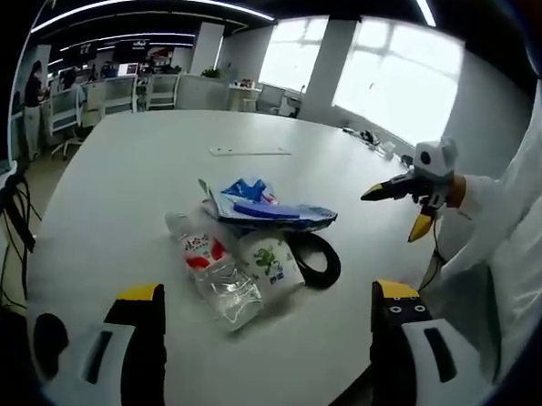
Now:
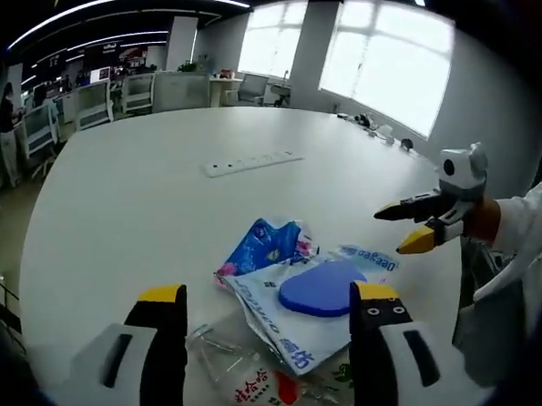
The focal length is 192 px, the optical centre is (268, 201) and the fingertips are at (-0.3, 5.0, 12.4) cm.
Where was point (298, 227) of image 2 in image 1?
[263, 183]
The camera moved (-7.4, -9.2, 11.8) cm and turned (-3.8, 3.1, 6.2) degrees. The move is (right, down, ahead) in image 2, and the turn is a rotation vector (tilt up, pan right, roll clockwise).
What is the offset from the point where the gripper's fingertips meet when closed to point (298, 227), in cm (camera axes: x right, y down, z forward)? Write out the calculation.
In image 1: (263, 183)
Lens distortion: small
Corrected for the turn = (263, 183) rotated by (3.8, -3.1, -6.2) degrees = (250, 171)
Disparity in y = 171 - 227 = -56 px
Pixels from centre = 171 - 201 = -30 px
Depth = (focal length × move down - pixels from centre × move ahead) / disparity = (192 × (-9.2) - (-30) × 11.8) / (-56) = (-1766.4 - (-354)) / (-56) = -1412.4 / (-56) = 25.2 cm
Right of the camera = (x - centre x) × depth / focal length = (298 - 268) × 25.2 / 192 = 3.9 cm
Down from the camera = (y - centre y) × depth / focal length = (227 - 201) × 25.2 / 192 = 3.4 cm
Offset = (right, down, depth) - fingertips = (3.9, 3.4, 25.2) - (-0.3, 5.0, 12.4) = (4.2, -1.6, 12.8) cm
Between the fingers? no
